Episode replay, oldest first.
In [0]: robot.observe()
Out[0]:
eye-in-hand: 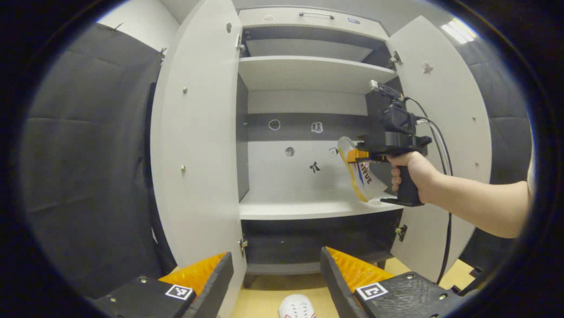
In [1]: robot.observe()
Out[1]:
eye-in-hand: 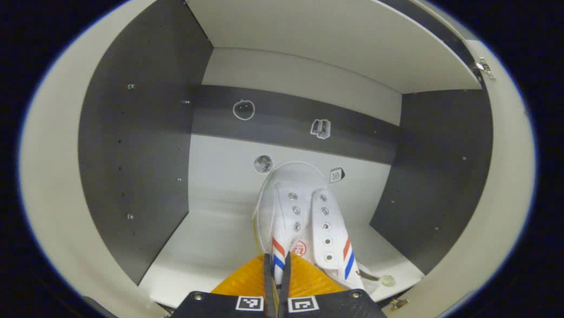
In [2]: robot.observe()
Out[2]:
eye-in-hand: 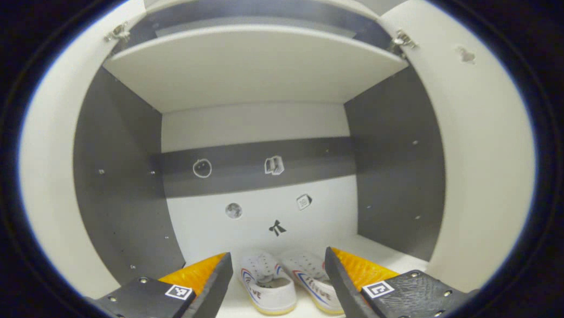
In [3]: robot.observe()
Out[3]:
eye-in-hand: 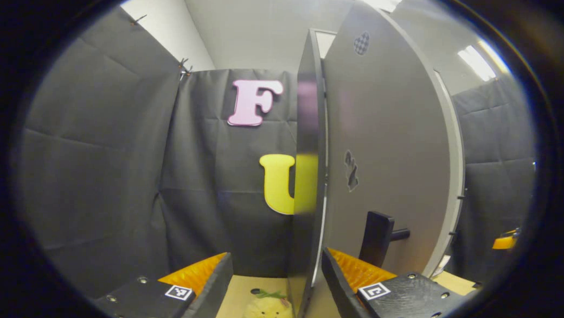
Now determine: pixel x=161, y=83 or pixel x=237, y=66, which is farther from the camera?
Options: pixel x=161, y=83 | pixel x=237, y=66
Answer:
pixel x=237, y=66
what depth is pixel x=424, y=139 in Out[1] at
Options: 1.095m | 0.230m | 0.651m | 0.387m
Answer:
0.387m
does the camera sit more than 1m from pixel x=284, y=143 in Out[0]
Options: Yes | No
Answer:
No
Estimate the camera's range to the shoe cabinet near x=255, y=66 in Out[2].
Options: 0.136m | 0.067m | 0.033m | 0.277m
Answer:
0.277m
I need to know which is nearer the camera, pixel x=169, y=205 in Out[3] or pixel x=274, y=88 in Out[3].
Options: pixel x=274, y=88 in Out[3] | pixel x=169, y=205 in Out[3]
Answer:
pixel x=169, y=205 in Out[3]
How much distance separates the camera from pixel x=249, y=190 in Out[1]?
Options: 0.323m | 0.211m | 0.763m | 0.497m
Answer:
0.497m
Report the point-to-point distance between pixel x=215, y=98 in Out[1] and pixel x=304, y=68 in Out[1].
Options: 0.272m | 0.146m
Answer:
0.272m
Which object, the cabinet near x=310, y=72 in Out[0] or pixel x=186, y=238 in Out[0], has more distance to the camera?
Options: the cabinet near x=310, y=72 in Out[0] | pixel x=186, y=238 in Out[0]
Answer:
the cabinet near x=310, y=72 in Out[0]
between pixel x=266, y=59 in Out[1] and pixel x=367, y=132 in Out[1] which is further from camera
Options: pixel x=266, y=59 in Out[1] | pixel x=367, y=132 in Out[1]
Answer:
pixel x=367, y=132 in Out[1]
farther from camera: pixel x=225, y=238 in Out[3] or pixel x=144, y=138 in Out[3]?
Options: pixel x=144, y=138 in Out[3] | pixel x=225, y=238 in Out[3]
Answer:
pixel x=225, y=238 in Out[3]
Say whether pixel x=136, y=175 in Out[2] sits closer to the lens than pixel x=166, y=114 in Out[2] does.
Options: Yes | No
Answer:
Yes
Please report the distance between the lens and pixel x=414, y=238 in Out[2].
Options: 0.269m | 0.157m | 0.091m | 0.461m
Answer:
0.269m
